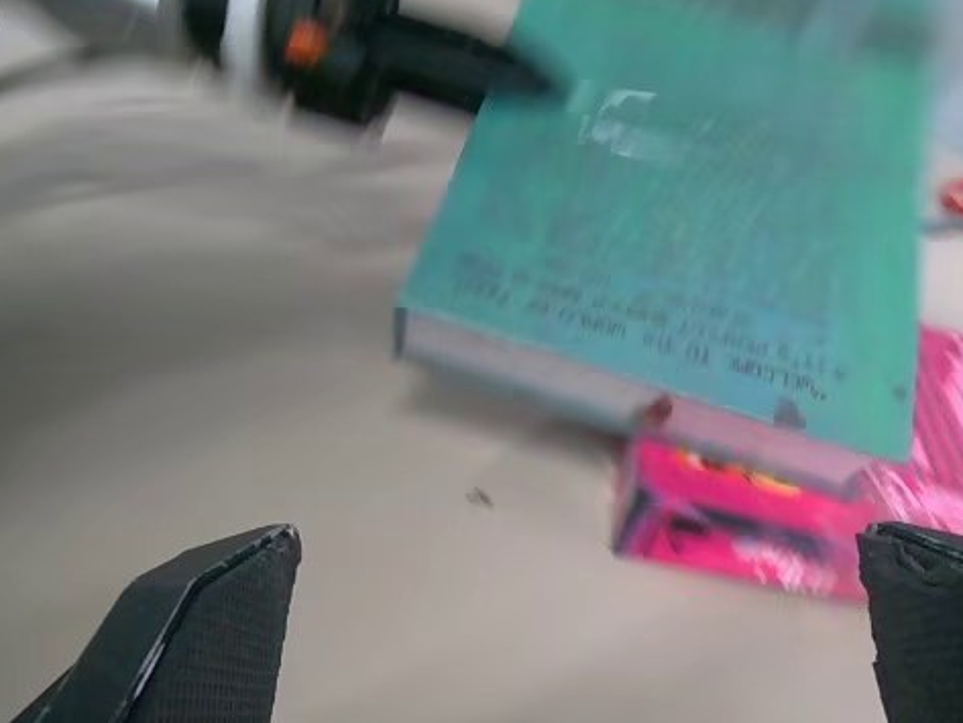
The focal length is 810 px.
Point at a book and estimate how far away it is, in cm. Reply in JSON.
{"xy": [691, 237], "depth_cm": 26.0}
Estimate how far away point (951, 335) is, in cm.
34.2
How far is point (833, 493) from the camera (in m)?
0.236
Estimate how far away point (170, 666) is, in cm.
6.7
